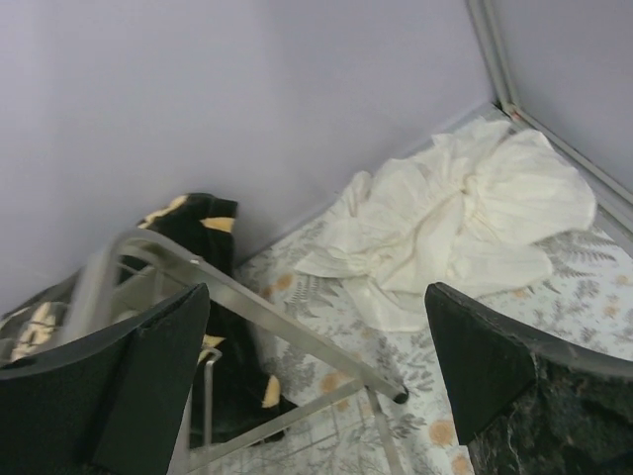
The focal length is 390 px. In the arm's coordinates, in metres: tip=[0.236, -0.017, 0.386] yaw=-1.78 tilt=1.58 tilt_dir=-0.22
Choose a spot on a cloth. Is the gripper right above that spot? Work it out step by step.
Cloth: pixel (456, 213)
Spot straight below the gripper: (523, 463)
Offset right in the image ≈ 0.018 m (measured in the arm's xy plane; from this camera angle, the point appears left of the landing spot)
Offset up in the image ≈ 0.302 m
Image right, in the arm's axes = (cos(yaw), sin(yaw)) = (cos(-1.78), sin(-1.78)) = (-0.208, -0.978)
Image up, in the arm's axes = (-sin(yaw), cos(yaw)) = (0.978, -0.208)
Move = offset right × image right + offset up × image up = 0.018 × (-0.208, -0.978) + 0.302 × (0.978, -0.208) = (0.292, -0.080) m
Goal = tip + move = (0.236, -0.017) + (0.292, -0.080) = (0.528, -0.097) m
Distance to move = √(0.292² + (-0.080)²) = 0.303 m
Lined up (within 0.02 m)? 0.303 ≥ 0.02, so no
